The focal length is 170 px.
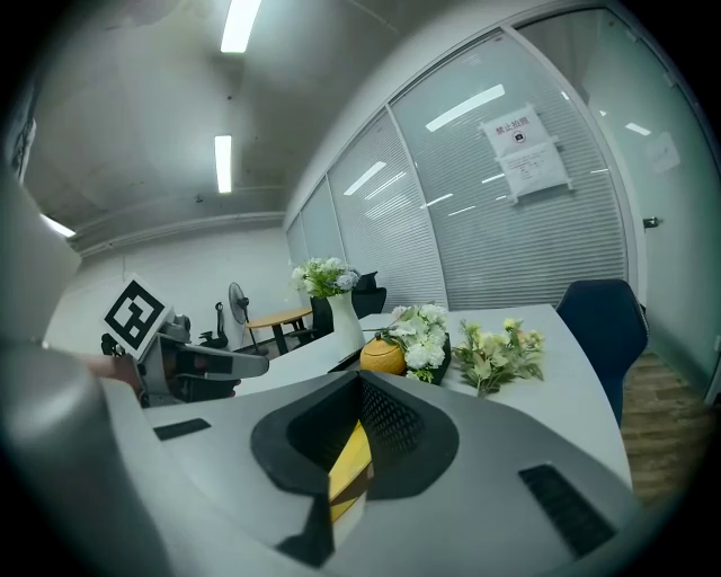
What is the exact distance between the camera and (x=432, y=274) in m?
1.146

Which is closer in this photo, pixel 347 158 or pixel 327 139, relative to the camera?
pixel 347 158

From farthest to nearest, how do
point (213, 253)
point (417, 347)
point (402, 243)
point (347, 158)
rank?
point (213, 253), point (347, 158), point (402, 243), point (417, 347)

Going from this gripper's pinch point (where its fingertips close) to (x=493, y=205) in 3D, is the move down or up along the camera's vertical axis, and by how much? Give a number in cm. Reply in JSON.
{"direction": "up", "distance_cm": 50.2}

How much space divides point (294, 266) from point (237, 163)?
7.927ft

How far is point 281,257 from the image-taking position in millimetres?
3790

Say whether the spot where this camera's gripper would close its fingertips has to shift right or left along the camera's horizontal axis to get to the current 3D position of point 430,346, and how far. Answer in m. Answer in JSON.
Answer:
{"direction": "right", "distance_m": 0.142}

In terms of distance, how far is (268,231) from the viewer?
370.0 cm

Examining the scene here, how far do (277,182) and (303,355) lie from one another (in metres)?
3.659

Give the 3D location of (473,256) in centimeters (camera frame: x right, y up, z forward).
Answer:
(68.3, 18.8, 89.8)

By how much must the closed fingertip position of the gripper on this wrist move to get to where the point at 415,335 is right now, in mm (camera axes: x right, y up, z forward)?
(116, -40, 211)

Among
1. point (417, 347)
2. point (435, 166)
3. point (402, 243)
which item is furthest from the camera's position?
point (402, 243)

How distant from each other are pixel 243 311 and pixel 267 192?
8.705ft

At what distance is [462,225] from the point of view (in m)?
0.907

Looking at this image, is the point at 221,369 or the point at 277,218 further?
the point at 277,218

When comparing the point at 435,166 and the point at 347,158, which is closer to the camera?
the point at 435,166

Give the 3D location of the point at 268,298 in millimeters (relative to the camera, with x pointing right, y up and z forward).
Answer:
(-2054, -233, 3571)

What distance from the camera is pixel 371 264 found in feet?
5.407

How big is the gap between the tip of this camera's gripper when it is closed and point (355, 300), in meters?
1.419

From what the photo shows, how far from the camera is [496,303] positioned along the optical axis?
84.3cm

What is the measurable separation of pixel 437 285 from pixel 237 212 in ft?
13.120

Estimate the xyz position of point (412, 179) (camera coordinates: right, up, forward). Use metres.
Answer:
(0.385, 0.782, 1.079)

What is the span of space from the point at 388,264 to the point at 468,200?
80.9 centimetres

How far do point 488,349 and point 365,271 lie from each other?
149.2 cm

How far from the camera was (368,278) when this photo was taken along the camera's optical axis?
4.727 feet

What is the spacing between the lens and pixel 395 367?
11.96 inches

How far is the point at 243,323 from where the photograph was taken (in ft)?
9.667
